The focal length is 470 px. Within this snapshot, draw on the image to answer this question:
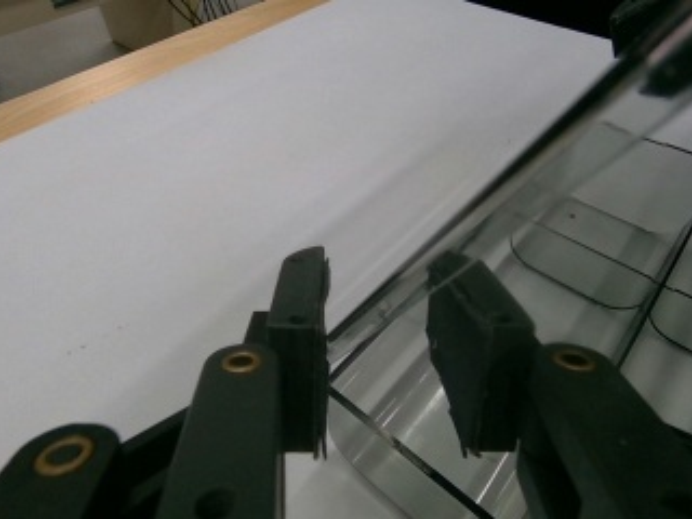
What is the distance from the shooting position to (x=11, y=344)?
18.6 cm

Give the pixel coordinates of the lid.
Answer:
(563, 139)

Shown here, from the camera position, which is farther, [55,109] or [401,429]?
[55,109]

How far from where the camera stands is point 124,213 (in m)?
0.24

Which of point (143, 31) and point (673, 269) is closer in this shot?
point (673, 269)

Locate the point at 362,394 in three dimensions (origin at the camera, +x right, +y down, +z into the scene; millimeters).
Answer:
(6, 50, 174)

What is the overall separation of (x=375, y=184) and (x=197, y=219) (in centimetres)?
9.5

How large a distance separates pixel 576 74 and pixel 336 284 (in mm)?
260

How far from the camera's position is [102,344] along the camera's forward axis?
0.613ft

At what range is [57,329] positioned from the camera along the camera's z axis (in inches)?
7.54

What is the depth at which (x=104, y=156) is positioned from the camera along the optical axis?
272 mm

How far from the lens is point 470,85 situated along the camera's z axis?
331mm

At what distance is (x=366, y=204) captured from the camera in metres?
0.24

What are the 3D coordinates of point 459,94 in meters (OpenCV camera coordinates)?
(0.077, -0.113, 0.323)

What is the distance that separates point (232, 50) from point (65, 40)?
183.8 cm

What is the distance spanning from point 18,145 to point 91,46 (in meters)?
1.78

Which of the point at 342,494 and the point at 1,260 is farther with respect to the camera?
the point at 1,260

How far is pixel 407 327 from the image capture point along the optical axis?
194mm
